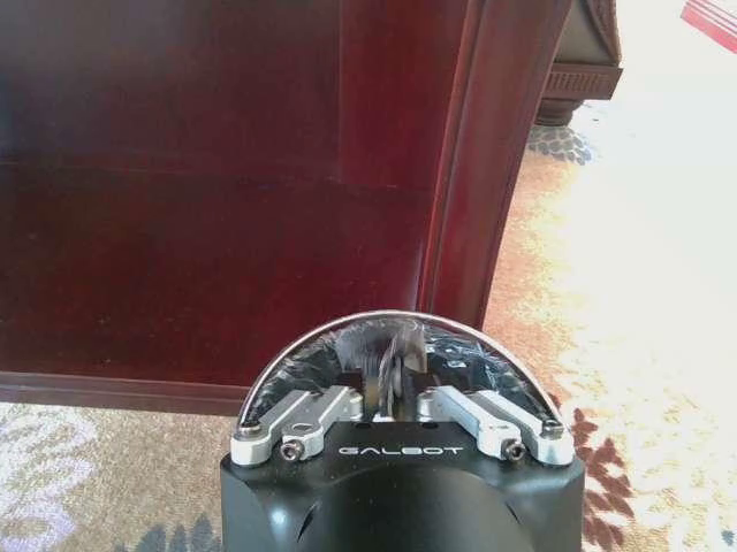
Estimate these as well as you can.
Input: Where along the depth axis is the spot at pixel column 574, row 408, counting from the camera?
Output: It's 24.8 in away.
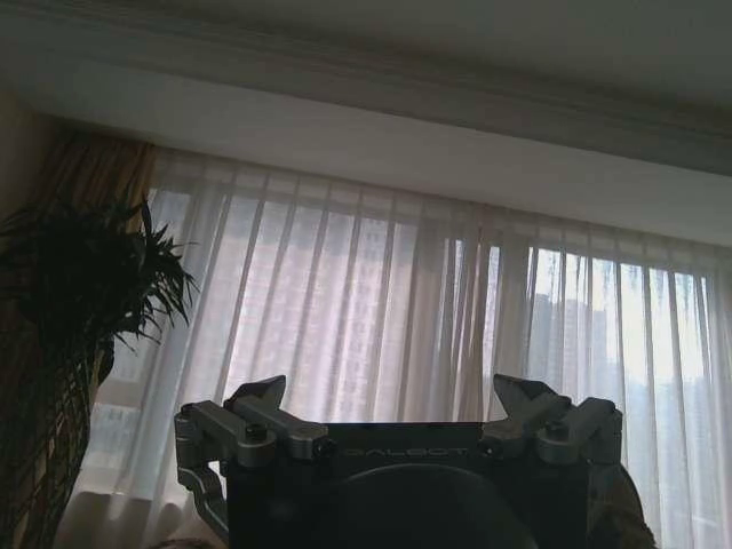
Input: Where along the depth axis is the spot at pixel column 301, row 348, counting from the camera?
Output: It's 96.2 in away.
